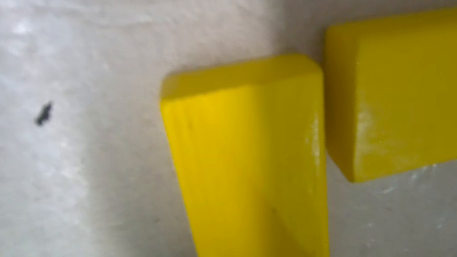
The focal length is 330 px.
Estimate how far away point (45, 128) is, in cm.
6.5
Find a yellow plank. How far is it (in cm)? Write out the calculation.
Pixel: (254, 197)
Endpoints: (195, 243), (328, 220)
Apparent span = sqrt((328 - 195)^2 + (243 - 220)^2) = 135 px
Actual span: about 2.9 cm
Depth = focal length * actual span / apparent span = 330 * 2.9 / 135 = 7.1 cm
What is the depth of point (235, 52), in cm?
6.9
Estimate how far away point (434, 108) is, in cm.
6.8
